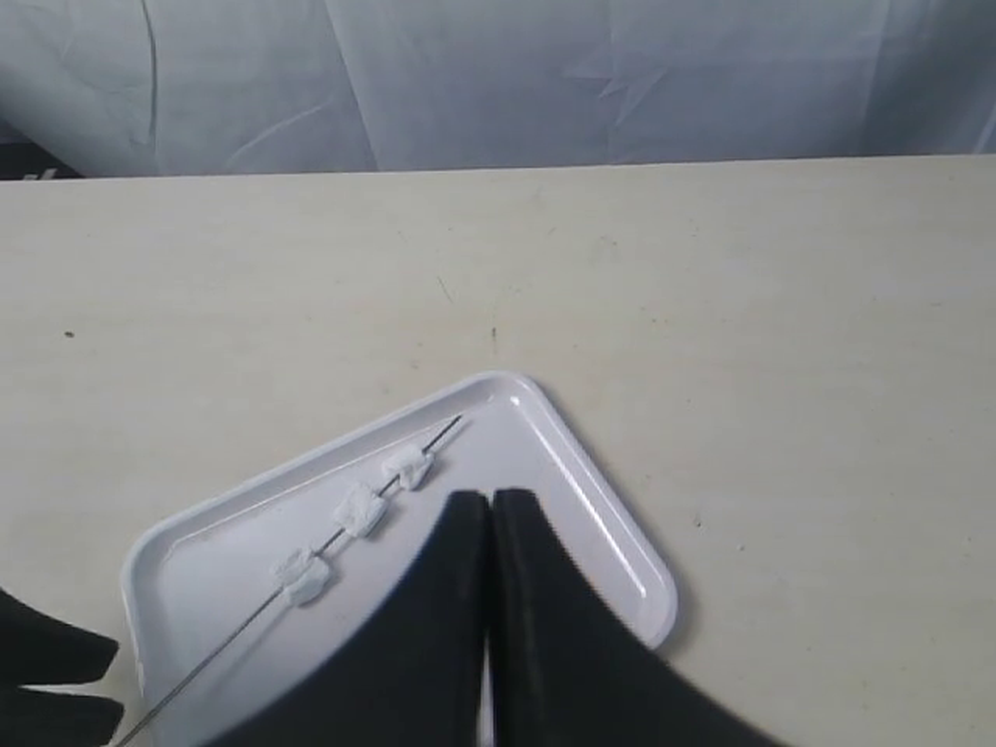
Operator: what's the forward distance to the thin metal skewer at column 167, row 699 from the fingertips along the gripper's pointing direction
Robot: 20.3cm forward.
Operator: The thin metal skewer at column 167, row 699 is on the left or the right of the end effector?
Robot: Left, judging by the image.
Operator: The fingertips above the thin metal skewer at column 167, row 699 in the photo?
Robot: Yes.
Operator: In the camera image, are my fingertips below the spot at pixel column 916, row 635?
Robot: No.
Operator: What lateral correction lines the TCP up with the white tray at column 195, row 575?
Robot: Looks like 16.5cm left.
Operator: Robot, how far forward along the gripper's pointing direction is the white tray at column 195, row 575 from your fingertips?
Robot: 26.3cm along the approach axis.
